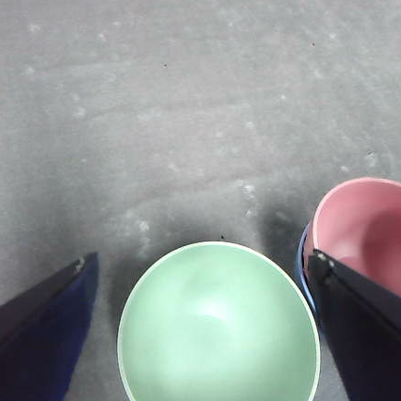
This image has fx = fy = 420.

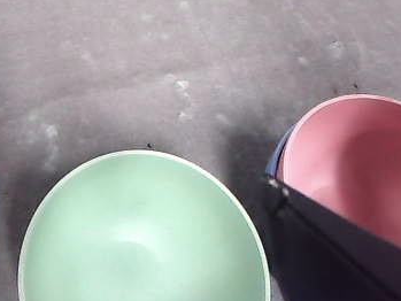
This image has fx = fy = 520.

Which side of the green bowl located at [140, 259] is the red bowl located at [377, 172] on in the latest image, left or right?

Right.

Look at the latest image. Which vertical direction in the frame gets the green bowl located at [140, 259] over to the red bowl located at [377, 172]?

Up.

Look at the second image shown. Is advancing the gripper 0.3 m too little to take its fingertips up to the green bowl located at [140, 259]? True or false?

False.

